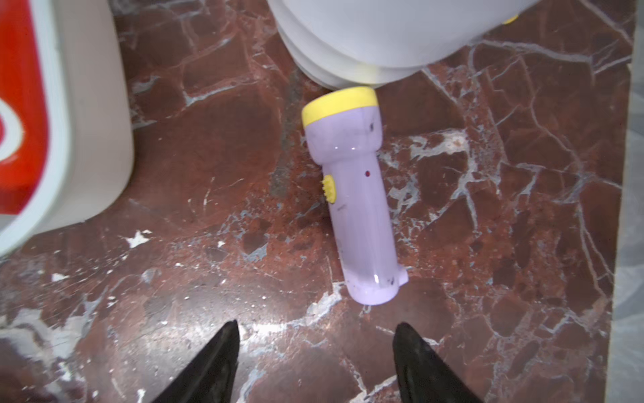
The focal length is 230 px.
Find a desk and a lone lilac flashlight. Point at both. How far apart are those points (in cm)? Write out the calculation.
Desk: pixel (208, 157), depth ≈ 15.2 cm
Lone lilac flashlight: pixel (356, 209), depth ≈ 13.6 cm
Difference in the image plane ≈ 10.1 cm
Depth difference = 15.2 − 13.6 = 1.6 cm
Distance = √(difference in the image plane² + depth difference²) = √(10.1² + 1.6²) = 10.2 cm
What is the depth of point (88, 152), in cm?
9.5
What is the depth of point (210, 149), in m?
0.152
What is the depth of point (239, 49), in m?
0.151
